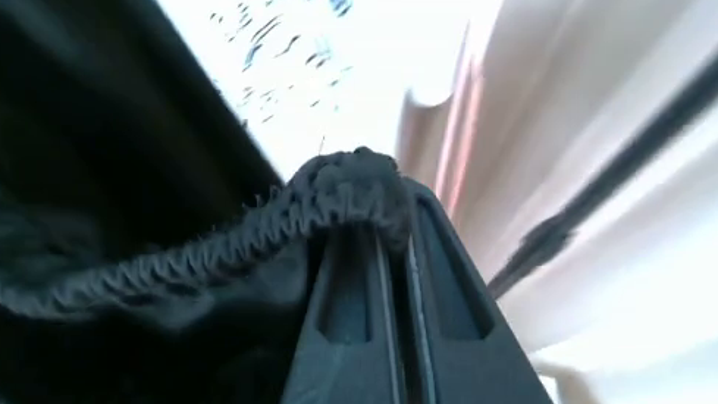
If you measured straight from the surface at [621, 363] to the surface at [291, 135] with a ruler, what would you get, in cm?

about 74.8 cm

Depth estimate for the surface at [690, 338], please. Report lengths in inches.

about 28.2 in

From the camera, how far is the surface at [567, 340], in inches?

about 36.6 in

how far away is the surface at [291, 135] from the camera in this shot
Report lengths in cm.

about 75.2 cm

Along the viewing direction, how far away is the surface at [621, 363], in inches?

about 35.6 in

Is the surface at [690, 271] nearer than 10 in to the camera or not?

no

